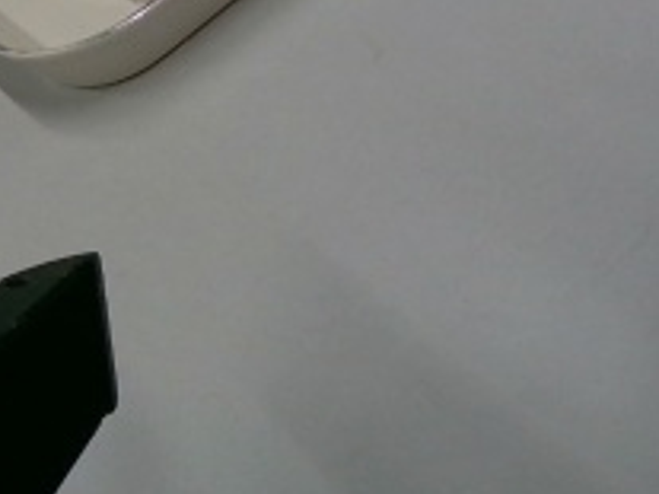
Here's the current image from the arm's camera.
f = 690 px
1. How far away from the viewer does the tray located at (186, 14) sit? Round it.
0.18 meters.
2. Check whether the distance from the camera to the point at (370, 164) is below 0.3 meters.
Yes.
3. How far into the scene is the point at (463, 272), counting from the camera? Round it.
0.13 meters.
